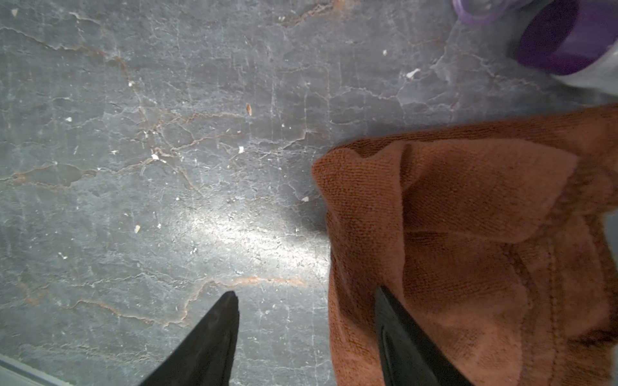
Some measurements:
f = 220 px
For the jaws to reach the brown cloth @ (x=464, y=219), they need to travel three inches right, one inch up and one inch forward.
